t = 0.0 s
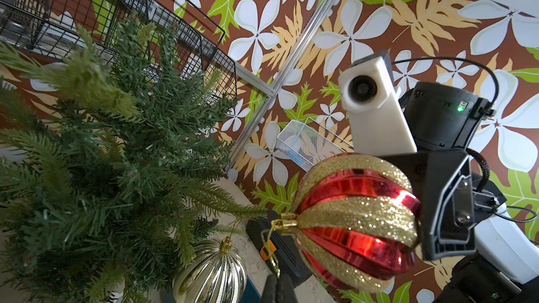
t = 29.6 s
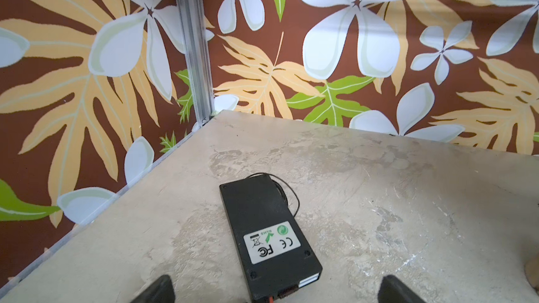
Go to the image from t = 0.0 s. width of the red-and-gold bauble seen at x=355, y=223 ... 59 mm
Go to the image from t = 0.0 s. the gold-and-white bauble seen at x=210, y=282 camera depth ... 200 mm
